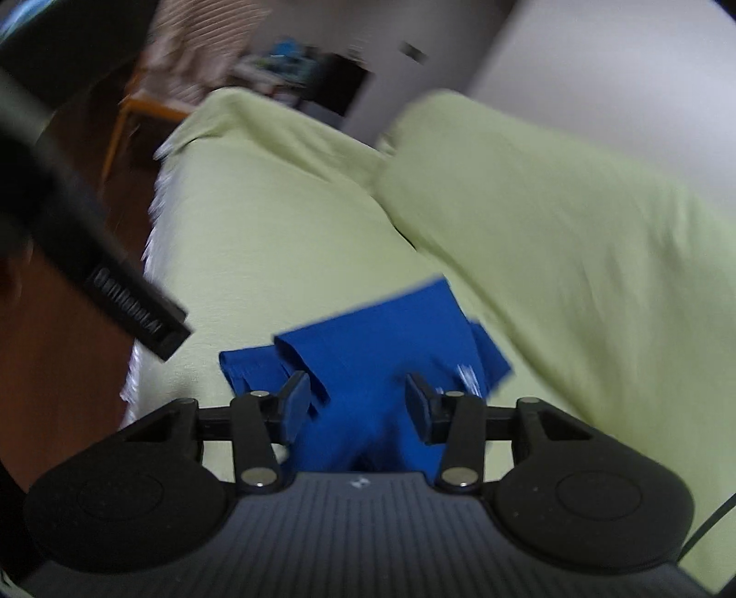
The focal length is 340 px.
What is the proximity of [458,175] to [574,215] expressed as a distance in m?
0.343

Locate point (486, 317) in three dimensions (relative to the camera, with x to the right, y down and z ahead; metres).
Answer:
(0.242, 0.038, 0.639)

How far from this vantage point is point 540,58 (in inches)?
46.64

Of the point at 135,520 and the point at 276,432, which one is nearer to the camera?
the point at 135,520

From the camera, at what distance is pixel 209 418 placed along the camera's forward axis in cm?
8.5

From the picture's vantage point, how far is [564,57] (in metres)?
1.072

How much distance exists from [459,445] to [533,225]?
2.245ft

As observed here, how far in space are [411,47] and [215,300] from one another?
125.99 inches

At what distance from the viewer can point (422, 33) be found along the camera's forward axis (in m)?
2.407

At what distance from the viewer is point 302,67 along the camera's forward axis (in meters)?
2.786

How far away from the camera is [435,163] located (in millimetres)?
901

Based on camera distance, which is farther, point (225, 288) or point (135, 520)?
point (225, 288)

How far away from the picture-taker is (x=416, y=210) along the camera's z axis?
2.962 feet

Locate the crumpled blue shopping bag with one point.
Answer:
[382,364]

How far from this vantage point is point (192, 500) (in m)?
0.047

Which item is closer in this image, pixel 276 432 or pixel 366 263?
pixel 276 432

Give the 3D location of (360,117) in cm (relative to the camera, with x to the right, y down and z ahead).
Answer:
(-1.3, -160.9, 278.0)

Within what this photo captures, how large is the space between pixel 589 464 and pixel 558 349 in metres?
0.594
